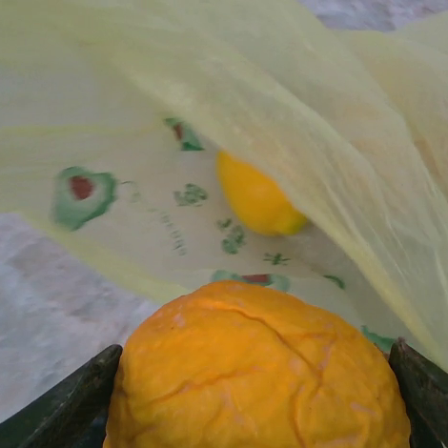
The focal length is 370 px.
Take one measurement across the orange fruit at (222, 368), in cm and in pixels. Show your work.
Real size ≈ 5.8 cm
Edges: (118, 368), (390, 368)
Size in the image = 390 − 118 = 272 px
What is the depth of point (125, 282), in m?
0.280
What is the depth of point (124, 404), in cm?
7.4
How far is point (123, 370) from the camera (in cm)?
7.9
